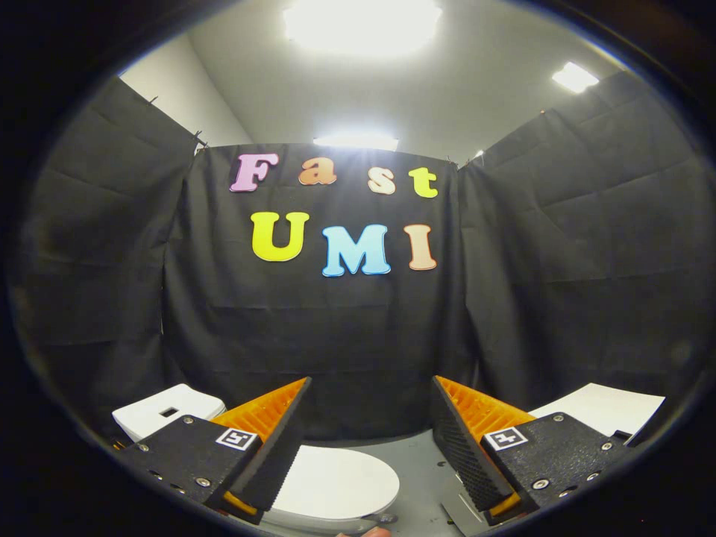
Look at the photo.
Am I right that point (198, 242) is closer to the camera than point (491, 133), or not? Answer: Yes
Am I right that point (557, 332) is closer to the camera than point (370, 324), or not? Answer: Yes
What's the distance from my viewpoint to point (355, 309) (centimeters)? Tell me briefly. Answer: I'd say 121.1 cm.
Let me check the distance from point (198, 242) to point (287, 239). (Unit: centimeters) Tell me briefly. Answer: They're about 51.2 cm apart.
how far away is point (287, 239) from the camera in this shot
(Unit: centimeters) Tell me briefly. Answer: Roughly 127.4 cm.
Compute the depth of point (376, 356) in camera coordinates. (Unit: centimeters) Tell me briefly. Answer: About 115.9 cm from the camera.
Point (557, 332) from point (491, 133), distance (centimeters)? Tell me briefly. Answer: Approximately 286.3 cm.
